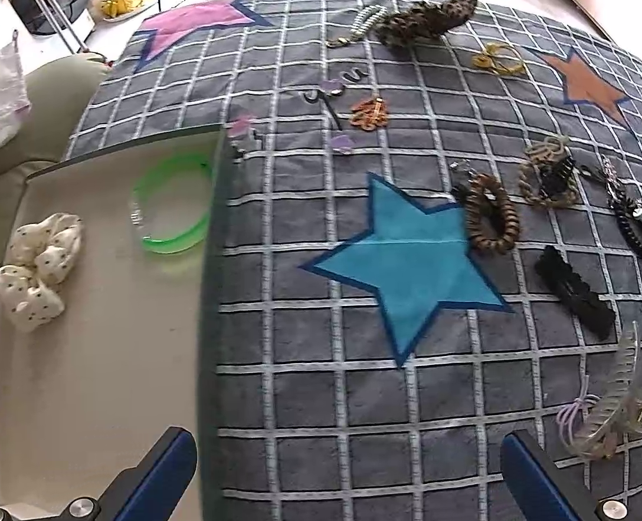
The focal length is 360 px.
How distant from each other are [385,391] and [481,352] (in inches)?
2.63

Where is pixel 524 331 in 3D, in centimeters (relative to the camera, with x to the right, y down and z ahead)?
(13.6, 4.3, 21.2)

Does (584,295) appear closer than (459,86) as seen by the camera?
Yes

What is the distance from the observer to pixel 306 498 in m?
0.182

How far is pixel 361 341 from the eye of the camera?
217 mm

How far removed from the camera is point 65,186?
0.267 meters

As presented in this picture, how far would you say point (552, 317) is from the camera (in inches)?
8.44

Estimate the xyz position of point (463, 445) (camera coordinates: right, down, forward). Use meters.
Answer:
(0.087, 0.111, 0.188)

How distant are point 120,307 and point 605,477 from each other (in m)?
0.375

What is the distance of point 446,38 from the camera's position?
33.4 cm

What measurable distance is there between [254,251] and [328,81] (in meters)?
0.176

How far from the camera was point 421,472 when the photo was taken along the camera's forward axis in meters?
0.184

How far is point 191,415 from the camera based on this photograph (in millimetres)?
203

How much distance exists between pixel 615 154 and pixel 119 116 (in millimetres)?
500

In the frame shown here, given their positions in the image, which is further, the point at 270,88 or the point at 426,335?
the point at 270,88

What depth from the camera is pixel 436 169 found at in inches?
10.33

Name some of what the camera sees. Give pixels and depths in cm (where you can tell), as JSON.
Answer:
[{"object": "glossy translucent green plastic bangle", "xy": [172, 211]}, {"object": "soft dotted fabric scrunchie", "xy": [36, 271], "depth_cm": 22.1}, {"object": "tray", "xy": [94, 372], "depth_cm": 21.6}]

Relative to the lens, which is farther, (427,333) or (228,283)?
(228,283)
